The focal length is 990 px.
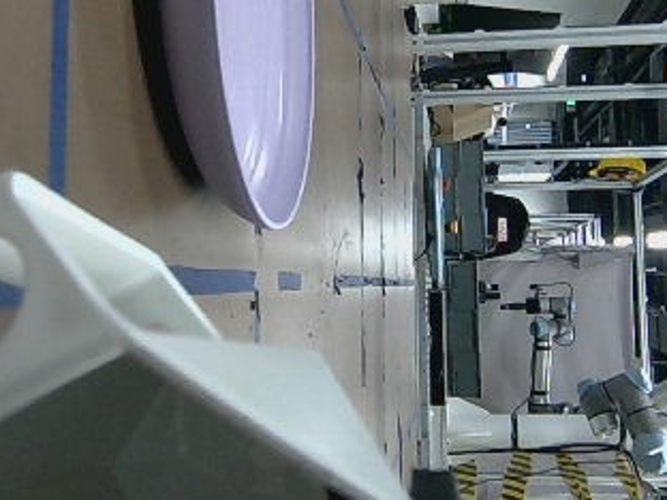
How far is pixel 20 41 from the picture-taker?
0.231 metres

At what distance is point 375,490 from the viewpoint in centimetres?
13.9

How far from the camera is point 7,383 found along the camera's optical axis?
136mm

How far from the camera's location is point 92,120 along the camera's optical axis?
0.902 feet

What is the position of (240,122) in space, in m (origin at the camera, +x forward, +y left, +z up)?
(0.422, 0.040, 0.055)

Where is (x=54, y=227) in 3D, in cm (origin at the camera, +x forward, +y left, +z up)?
(15.7, 4.4, 0.4)

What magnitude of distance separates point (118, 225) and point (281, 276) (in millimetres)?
258

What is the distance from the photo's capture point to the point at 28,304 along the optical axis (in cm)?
14.2

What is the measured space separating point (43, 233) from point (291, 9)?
0.355 meters

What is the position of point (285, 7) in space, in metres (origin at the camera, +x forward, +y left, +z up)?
(0.483, 0.024, 0.120)

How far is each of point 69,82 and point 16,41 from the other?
0.032 meters

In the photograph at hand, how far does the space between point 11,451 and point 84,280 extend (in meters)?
0.028

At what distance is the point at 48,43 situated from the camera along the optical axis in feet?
0.807

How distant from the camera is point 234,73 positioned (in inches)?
16.51

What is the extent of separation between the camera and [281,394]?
160mm

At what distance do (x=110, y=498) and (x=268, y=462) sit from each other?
0.029 meters

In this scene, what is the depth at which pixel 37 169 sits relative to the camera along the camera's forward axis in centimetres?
24.1
